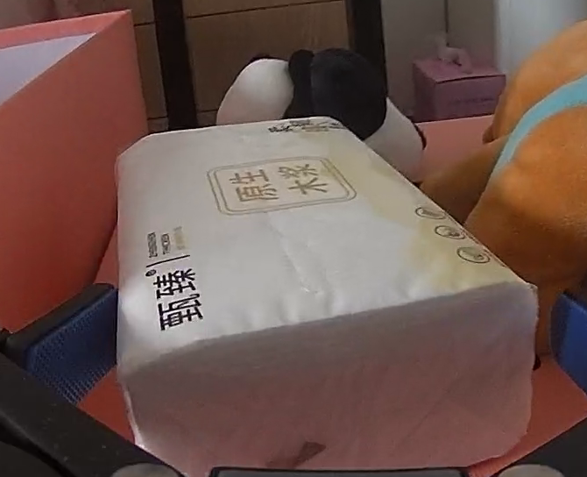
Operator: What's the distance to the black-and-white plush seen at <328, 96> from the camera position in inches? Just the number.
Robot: 10.2
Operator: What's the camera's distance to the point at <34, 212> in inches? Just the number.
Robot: 8.2
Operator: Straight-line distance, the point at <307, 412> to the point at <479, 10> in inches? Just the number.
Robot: 44.4
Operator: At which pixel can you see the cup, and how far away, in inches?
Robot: Cup not visible.
